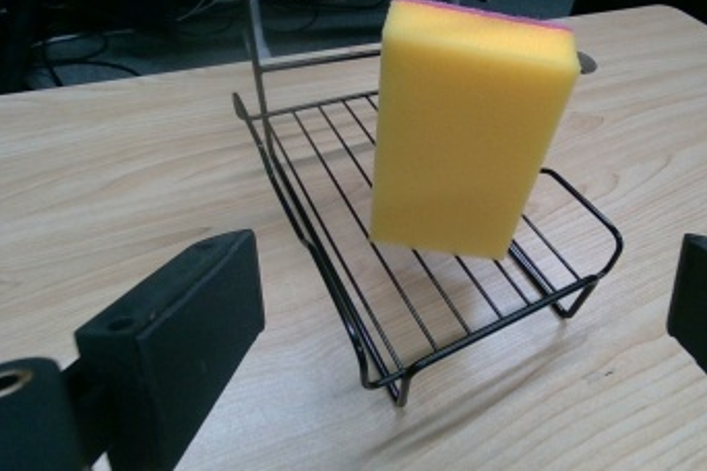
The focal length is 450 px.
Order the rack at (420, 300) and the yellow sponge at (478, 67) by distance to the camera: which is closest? the yellow sponge
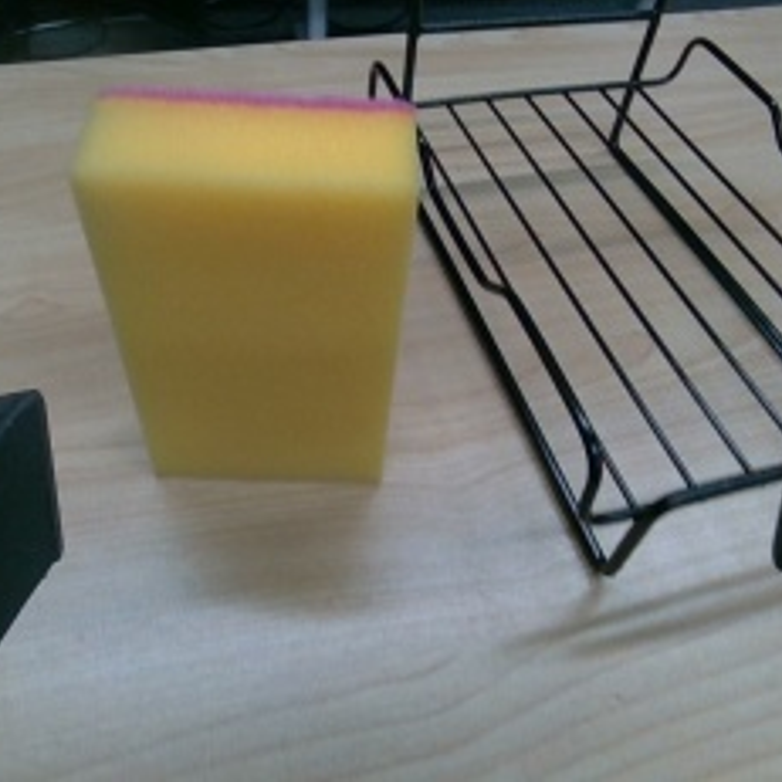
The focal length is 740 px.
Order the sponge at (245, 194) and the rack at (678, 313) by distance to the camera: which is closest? the sponge
